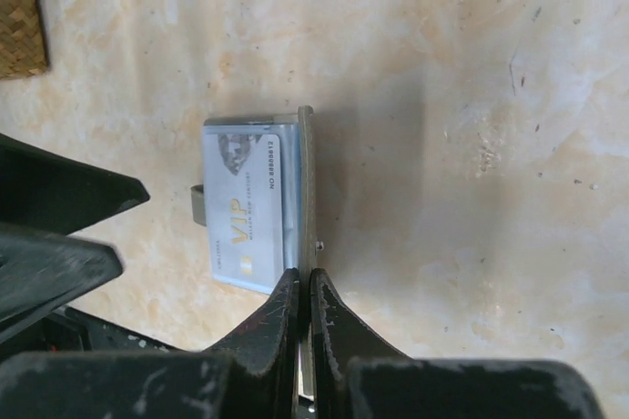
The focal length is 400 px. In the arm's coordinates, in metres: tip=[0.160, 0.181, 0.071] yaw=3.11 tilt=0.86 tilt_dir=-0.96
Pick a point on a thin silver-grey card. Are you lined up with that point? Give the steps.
Thin silver-grey card: at (241, 156)
Where the gripper would land if it went straight down: (379, 240)
Error right in the image ≈ -0.073 m
Error up in the image ≈ 0.041 m
Image right, in the arm's axes = (cos(yaw), sin(yaw)) = (cos(3.11), sin(3.11)) = (-1.000, 0.032)
Image up, in the arm's axes = (-sin(yaw), cos(yaw)) = (-0.032, -1.000)
Move = error right × image right + error up × image up = -0.073 × (-1.000, 0.032) + 0.041 × (-0.032, -1.000) = (0.072, -0.043) m
Target = tip + move = (0.160, 0.181) + (0.072, -0.043) = (0.232, 0.138) m
Length of the move = √(0.072² + (-0.043)²) = 0.084 m
Lined up (within 0.02 m)? 0.084 ≥ 0.02, so no
